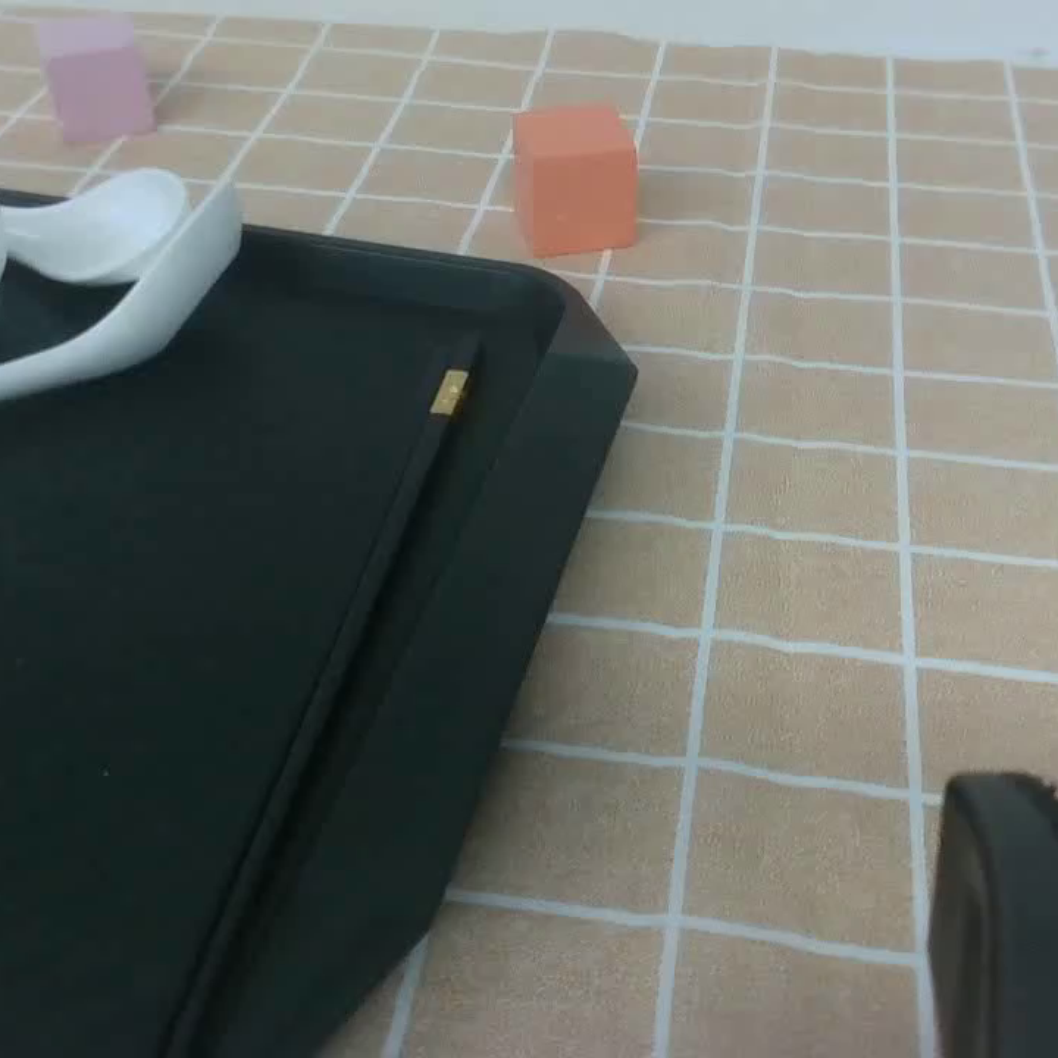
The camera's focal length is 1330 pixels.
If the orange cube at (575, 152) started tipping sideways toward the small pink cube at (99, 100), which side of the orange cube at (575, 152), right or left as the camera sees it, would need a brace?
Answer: left
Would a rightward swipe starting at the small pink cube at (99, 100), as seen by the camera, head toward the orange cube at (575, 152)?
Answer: yes
